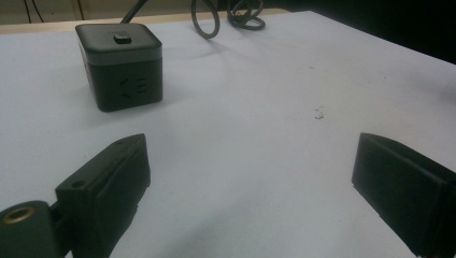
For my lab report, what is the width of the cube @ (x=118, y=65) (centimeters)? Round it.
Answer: 6
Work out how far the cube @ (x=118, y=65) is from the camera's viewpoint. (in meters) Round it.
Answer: 0.19
